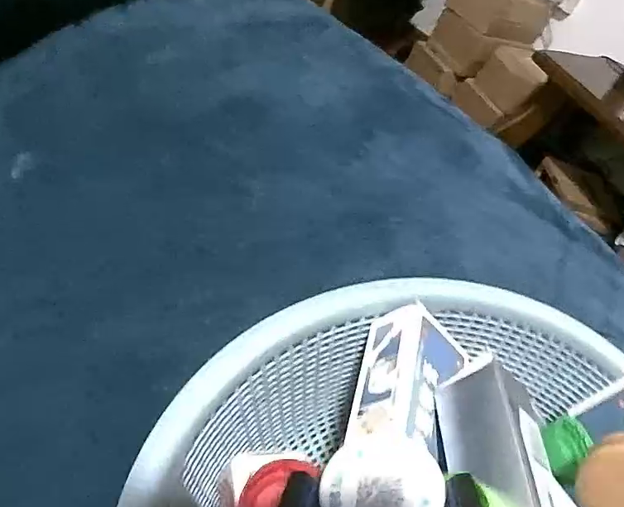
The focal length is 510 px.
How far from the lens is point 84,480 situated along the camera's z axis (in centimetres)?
19.8

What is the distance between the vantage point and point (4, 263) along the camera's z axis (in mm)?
265

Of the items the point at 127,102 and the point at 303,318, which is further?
the point at 127,102

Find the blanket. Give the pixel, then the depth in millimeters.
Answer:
[60, 273], 269 millimeters

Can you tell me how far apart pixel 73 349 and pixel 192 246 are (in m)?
0.093

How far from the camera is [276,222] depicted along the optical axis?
32.1cm

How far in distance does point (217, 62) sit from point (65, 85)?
0.135m

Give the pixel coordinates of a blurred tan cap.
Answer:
(622, 492)

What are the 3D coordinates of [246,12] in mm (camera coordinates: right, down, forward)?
(-78, -267, 515)

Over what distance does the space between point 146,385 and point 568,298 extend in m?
0.274

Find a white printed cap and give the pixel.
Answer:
[382,500]

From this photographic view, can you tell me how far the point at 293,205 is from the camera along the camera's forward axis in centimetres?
33.4

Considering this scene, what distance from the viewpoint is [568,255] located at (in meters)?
0.352

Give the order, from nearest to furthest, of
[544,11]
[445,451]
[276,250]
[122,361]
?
[445,451] → [122,361] → [276,250] → [544,11]

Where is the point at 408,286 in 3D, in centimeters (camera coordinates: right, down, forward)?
(3.9, 1.3, 20.4)

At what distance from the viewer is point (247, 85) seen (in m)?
0.422

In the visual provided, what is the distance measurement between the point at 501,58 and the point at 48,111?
47.07 inches

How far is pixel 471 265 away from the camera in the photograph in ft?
1.064

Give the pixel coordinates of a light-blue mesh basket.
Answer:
(415, 291)

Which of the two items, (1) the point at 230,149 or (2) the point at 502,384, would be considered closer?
(2) the point at 502,384

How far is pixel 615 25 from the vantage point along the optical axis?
3.743 ft
